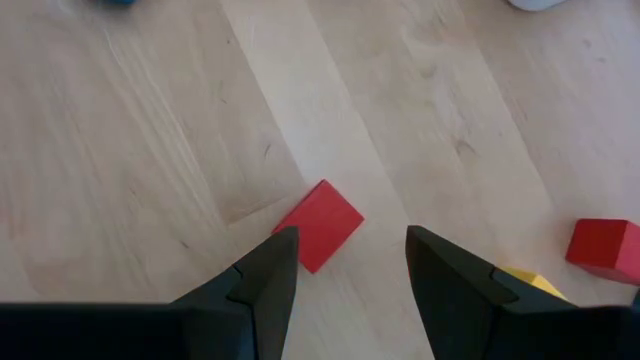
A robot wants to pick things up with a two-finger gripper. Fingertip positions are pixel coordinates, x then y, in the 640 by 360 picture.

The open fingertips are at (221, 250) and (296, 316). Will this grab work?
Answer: No

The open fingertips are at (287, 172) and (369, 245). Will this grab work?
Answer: Yes

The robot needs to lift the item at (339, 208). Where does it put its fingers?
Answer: [[280, 191], [348, 257]]

